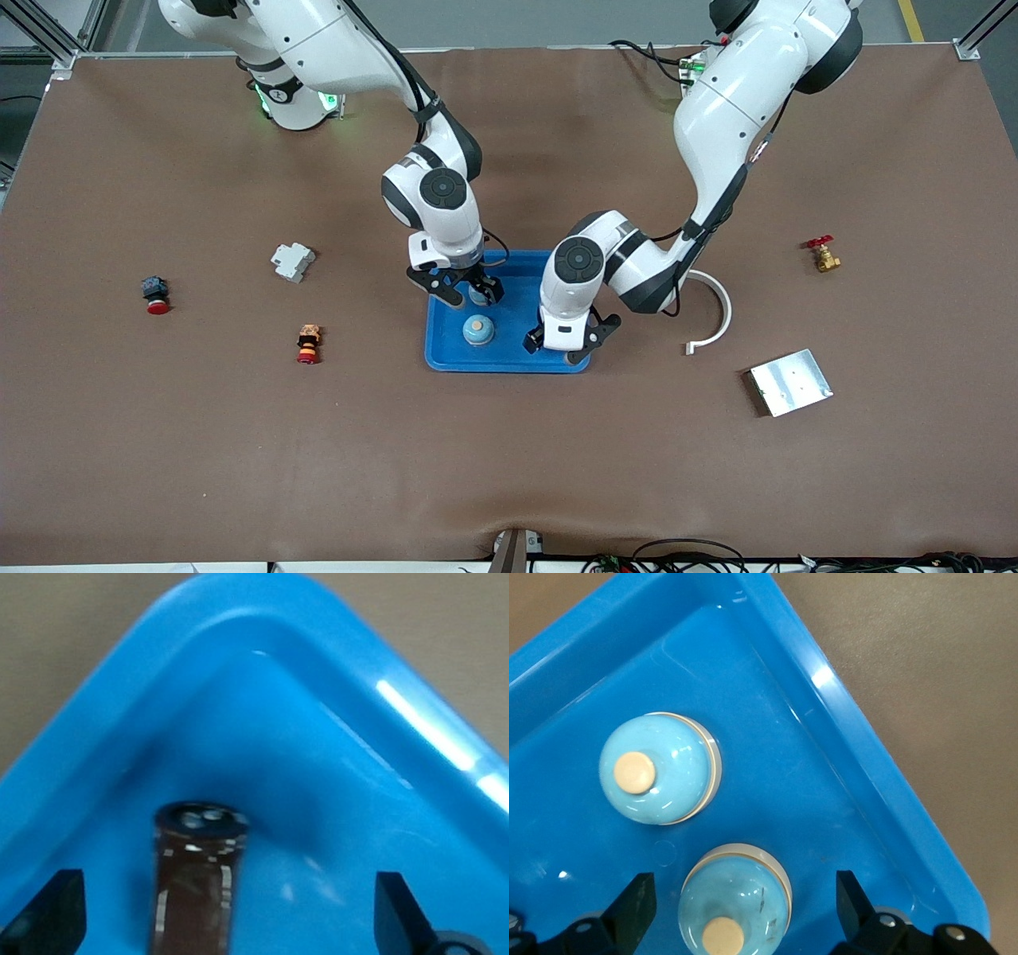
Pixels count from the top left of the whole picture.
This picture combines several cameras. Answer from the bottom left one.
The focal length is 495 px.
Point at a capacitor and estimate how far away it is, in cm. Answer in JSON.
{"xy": [191, 904], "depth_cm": 14.4}
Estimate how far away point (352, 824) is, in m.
0.171
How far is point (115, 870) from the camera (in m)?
0.170
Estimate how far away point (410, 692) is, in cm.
13.3
